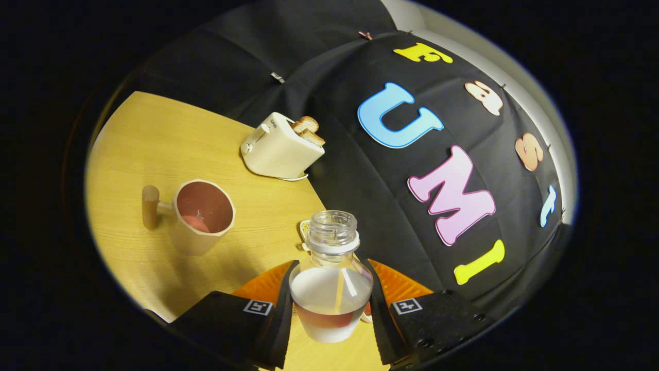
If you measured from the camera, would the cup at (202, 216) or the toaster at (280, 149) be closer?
cup
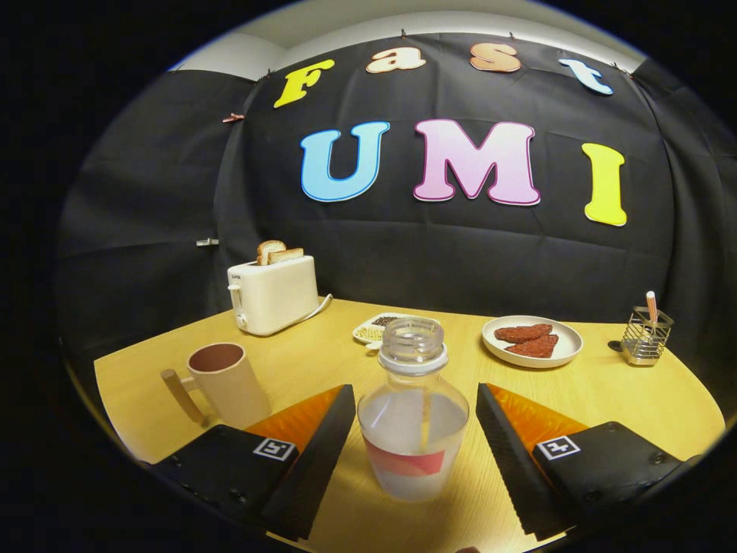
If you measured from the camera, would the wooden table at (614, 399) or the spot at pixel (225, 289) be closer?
wooden table at (614, 399)
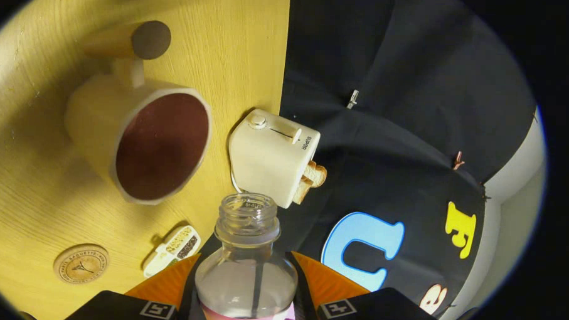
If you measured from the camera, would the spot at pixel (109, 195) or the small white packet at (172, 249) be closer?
spot at pixel (109, 195)
